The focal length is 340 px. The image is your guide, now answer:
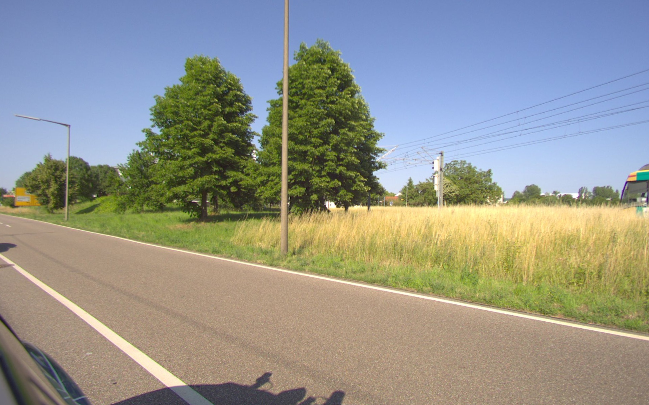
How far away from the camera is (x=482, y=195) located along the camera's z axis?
66747 millimetres

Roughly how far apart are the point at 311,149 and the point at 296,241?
6.93m

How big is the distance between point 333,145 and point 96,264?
12692 millimetres

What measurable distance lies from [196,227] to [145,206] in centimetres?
4612

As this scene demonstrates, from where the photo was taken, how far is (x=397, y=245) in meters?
8.31

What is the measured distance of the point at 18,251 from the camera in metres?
12.1

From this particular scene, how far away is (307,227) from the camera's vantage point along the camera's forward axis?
1289 centimetres

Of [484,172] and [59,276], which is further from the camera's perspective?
[484,172]

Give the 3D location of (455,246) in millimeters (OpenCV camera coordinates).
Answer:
(3024, 971, 7471)

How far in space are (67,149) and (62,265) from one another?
90.2 feet

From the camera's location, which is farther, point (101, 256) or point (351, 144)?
point (351, 144)

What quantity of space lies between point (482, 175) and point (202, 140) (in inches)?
2446

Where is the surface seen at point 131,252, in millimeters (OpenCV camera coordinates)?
(-6451, 1713, 11581)

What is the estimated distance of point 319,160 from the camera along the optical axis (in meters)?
19.0

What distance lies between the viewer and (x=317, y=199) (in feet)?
61.2

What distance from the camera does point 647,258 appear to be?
643 centimetres

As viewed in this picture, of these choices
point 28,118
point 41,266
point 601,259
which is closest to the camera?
point 601,259

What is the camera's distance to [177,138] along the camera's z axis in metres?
19.9

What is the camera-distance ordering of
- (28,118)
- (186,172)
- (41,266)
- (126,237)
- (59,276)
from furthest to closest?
(28,118), (186,172), (126,237), (41,266), (59,276)

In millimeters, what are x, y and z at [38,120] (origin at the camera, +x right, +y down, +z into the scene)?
(-24367, -6766, 29218)

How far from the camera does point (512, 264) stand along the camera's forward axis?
654 centimetres

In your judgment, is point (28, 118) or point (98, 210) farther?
point (98, 210)

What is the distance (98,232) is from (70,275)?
15.5m
